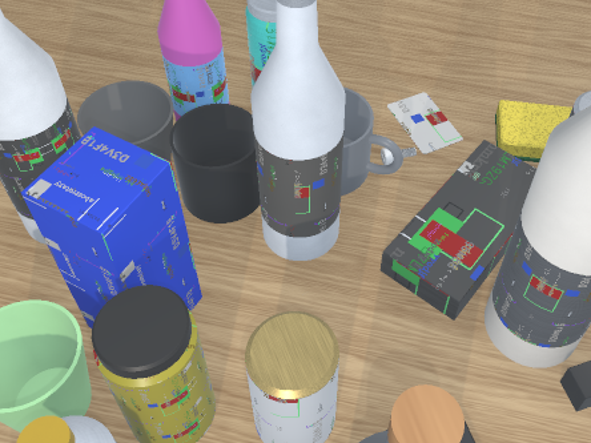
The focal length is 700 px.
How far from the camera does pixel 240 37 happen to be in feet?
2.924

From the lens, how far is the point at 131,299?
1.640 feet

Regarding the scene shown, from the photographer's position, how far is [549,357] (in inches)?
23.78

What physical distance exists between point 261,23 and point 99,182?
292 mm

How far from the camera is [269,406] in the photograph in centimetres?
51.0

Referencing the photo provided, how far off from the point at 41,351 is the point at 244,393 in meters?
0.168

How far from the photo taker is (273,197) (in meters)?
0.625

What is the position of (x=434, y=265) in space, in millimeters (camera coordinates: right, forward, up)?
(128, 646, -40)

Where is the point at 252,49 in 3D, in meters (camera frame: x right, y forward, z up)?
(-0.047, 0.755, 0.185)

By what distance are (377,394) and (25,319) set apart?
11.39 inches

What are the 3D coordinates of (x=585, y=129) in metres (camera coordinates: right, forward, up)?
(0.186, 0.434, 0.058)

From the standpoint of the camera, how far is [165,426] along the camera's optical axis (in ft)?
1.782

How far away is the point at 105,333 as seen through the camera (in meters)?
0.486

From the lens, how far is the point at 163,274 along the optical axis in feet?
1.915

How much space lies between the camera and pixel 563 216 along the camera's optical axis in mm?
463

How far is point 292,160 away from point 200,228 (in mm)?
182
